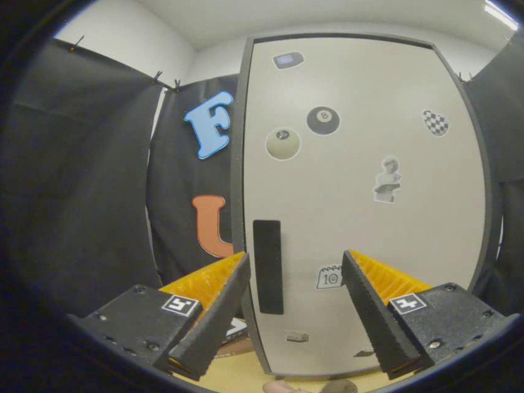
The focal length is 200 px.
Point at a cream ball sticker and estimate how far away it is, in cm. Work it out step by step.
Position in the image: (283, 143)
Opposite edges: (265, 144), (299, 144)
Apparent size = 299 - 265 = 34 px
Real size ≈ 4.3 cm
Distance = focal length · real size / apparent size = 200 · 4.3 / 34 = 25.3 cm
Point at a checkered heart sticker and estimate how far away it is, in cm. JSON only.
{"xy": [435, 123], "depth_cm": 21.8}
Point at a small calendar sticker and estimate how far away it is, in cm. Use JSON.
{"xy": [328, 276], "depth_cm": 21.4}
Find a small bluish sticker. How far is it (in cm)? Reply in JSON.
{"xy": [288, 60], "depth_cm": 26.4}
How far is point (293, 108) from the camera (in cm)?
24.9
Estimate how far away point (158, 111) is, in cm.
91.9
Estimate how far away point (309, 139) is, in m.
0.240
